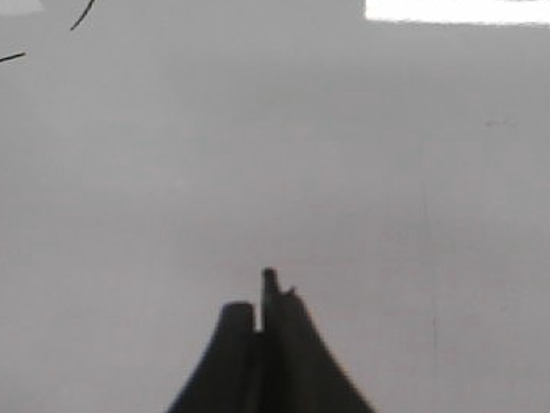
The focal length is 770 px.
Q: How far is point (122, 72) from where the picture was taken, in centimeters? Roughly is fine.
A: Its depth is about 36 cm.
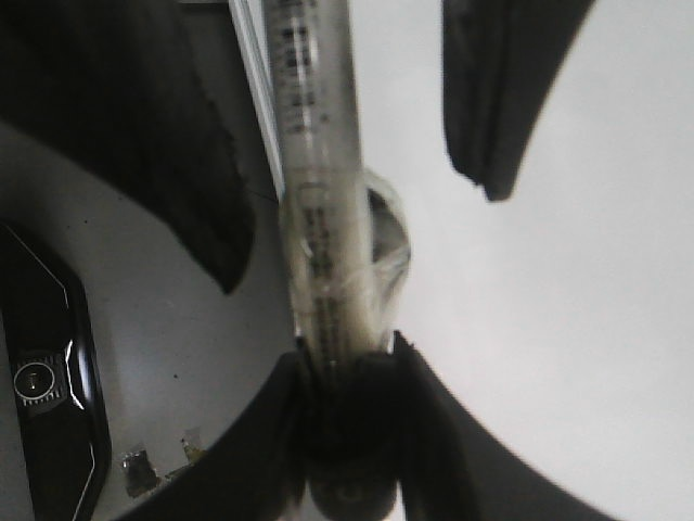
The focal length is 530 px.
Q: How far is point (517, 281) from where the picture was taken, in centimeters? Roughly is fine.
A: Its depth is about 28 cm.
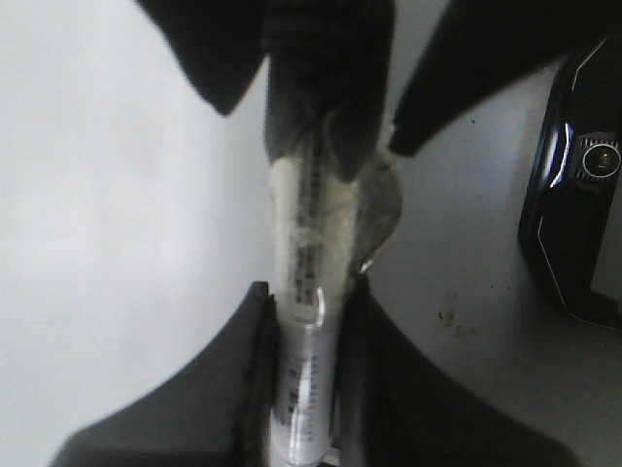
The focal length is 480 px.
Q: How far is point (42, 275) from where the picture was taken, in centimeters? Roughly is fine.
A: Its depth is about 21 cm.
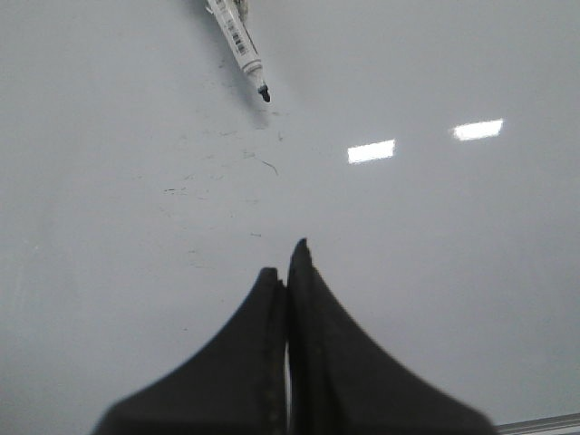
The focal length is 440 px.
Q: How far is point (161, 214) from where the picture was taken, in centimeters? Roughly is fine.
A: Its depth is about 32 cm.
